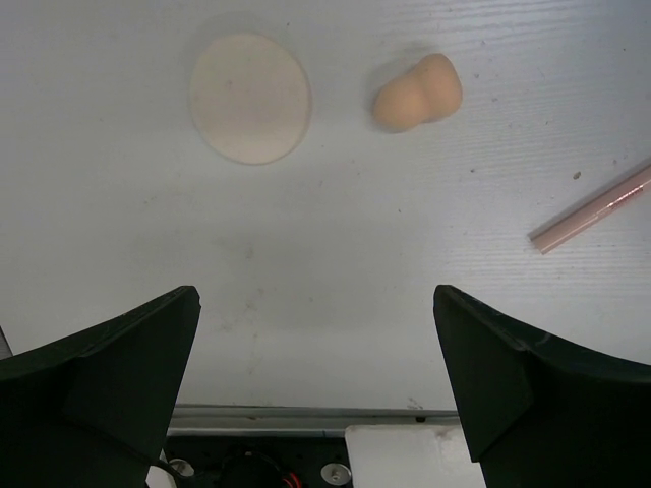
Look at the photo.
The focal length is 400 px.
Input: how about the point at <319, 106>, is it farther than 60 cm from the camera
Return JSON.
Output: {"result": false}
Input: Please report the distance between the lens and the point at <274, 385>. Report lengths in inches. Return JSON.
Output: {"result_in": 14.9}
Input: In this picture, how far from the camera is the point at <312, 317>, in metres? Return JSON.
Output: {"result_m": 0.345}
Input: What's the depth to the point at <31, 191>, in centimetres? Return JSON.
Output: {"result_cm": 34.2}
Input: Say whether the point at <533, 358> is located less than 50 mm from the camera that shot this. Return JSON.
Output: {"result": false}
